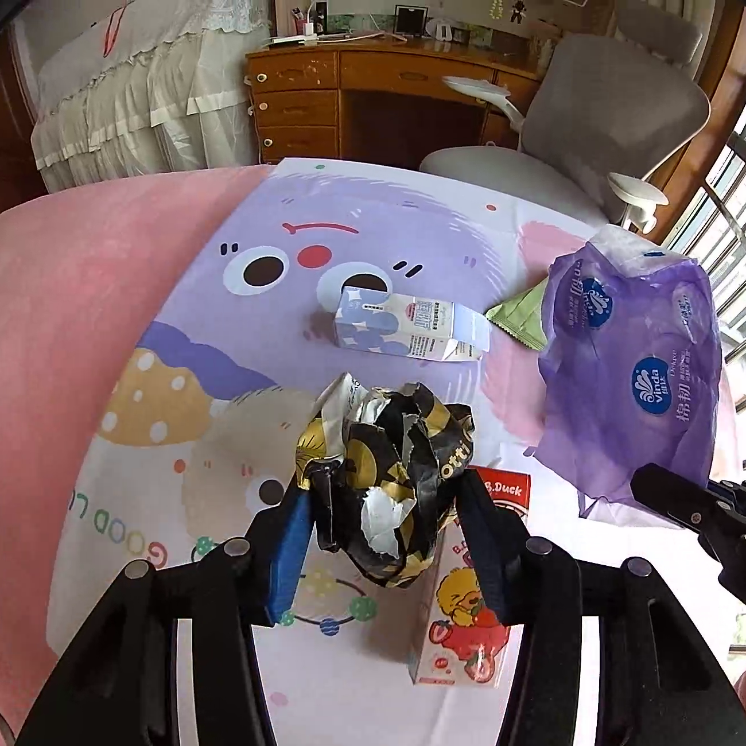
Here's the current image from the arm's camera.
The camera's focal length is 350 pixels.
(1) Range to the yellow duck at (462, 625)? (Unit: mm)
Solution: It's 147 mm away.
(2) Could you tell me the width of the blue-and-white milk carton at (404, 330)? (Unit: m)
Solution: Something like 0.044 m.
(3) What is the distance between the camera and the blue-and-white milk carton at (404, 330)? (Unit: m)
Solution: Close to 0.232 m.
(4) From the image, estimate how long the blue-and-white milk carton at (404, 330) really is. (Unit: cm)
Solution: I make the blue-and-white milk carton at (404, 330) about 10.9 cm.
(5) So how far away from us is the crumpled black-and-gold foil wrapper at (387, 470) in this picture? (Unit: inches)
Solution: Close to 3.9 in.
